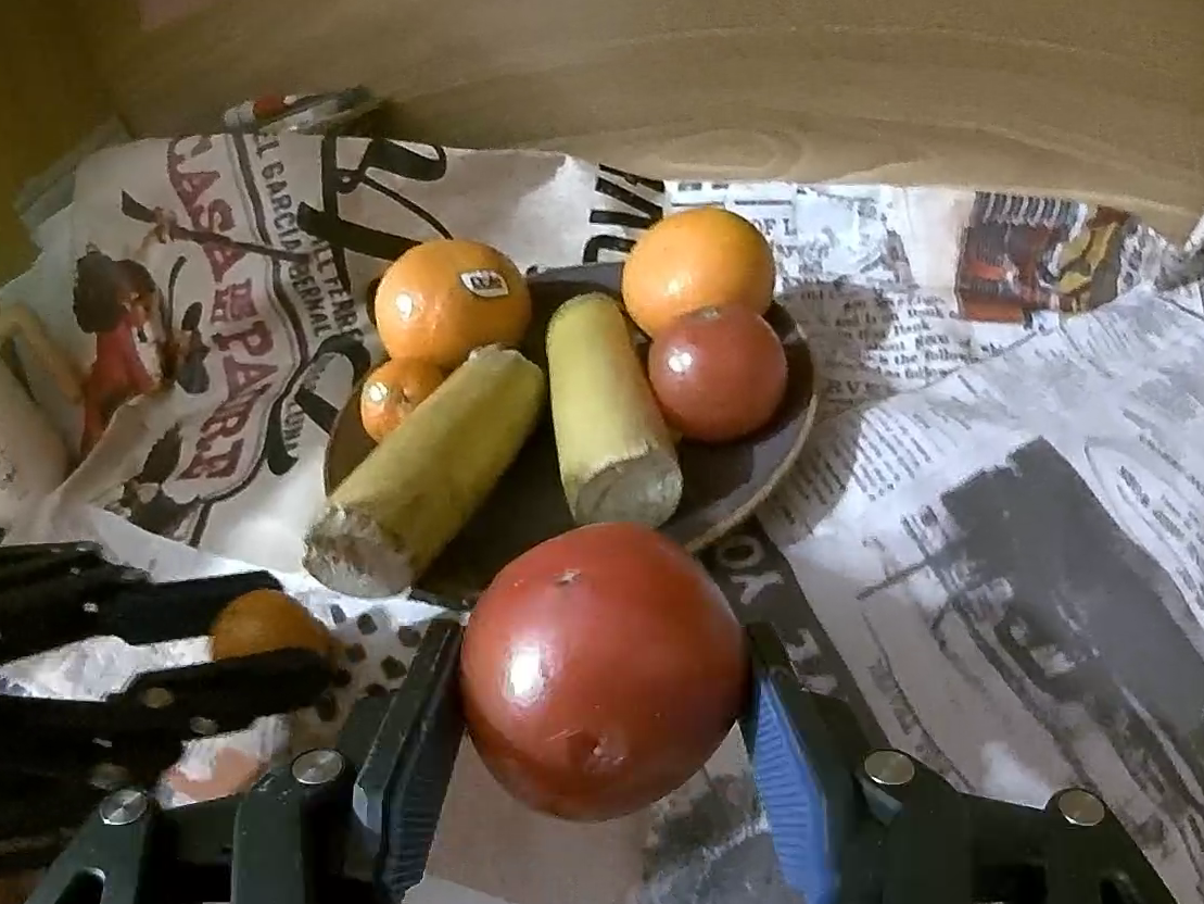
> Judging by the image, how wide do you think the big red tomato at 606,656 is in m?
Maybe 0.044 m.
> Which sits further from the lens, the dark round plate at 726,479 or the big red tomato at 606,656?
The dark round plate, it's more distant.
